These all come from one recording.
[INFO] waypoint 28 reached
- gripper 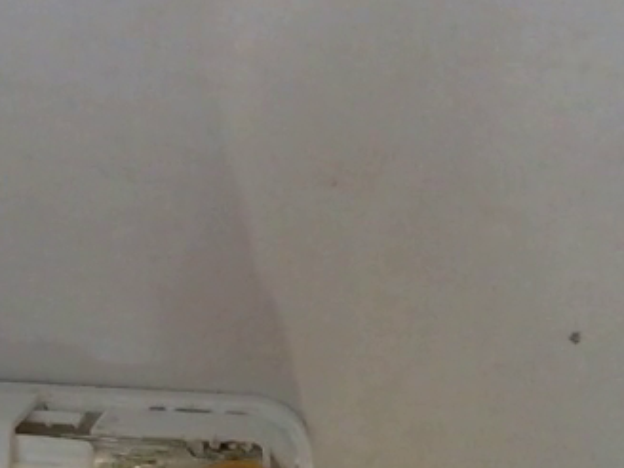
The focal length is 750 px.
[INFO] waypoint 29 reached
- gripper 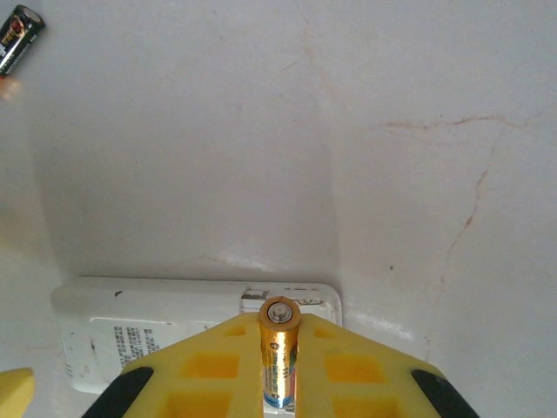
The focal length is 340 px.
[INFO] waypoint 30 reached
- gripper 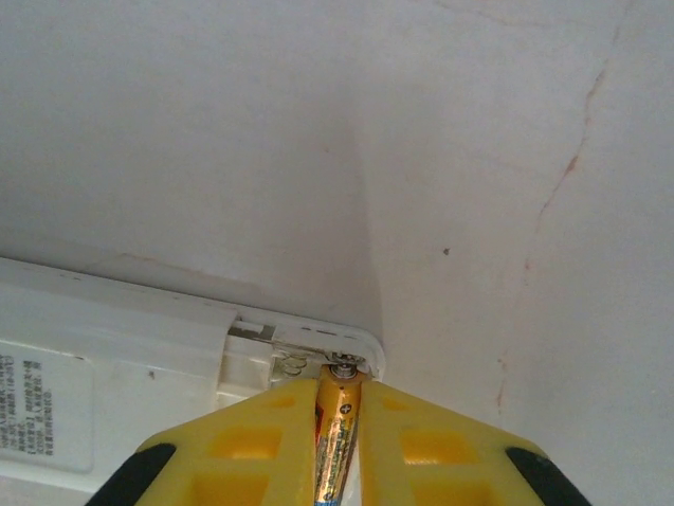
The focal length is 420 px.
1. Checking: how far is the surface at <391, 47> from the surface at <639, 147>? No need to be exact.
5 cm
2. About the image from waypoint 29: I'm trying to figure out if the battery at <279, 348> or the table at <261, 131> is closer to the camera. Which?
The battery
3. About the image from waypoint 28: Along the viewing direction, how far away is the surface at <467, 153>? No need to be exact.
9 cm
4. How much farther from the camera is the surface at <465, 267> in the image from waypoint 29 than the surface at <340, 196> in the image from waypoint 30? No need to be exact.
3 cm
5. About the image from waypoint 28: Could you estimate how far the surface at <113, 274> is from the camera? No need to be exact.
10 cm
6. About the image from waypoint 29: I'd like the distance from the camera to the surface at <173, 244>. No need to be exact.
15 cm
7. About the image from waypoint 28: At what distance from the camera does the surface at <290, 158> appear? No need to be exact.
9 cm
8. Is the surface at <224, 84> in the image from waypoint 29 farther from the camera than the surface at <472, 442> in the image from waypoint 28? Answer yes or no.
Yes
